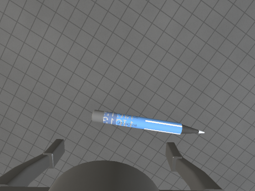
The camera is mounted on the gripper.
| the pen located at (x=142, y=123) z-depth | 13.9 centimeters |
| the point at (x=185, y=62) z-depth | 13.8 centimeters |
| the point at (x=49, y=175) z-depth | 16.4 centimeters |
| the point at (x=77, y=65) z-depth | 14.1 centimeters |
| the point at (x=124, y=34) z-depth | 13.4 centimeters |
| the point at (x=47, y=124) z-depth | 15.3 centimeters |
